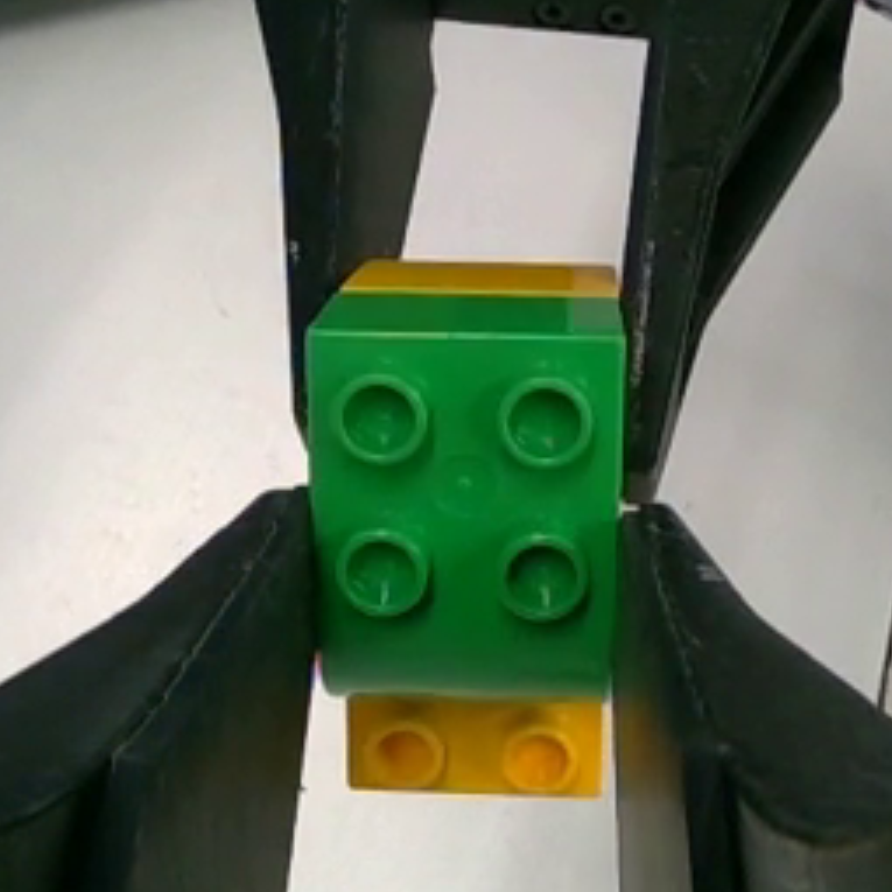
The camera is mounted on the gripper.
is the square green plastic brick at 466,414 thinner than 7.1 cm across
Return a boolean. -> true
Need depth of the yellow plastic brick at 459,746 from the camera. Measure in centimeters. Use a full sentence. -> The yellow plastic brick at 459,746 is at a depth of 16.0 cm.
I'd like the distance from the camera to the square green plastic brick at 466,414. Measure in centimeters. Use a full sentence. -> The estimated depth of the square green plastic brick at 466,414 from the camera is 13.2 cm.
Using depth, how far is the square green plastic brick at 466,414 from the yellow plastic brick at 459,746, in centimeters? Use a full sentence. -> The distance separating the square green plastic brick at 466,414 and the yellow plastic brick at 459,746 is roughly 4.9 cm.
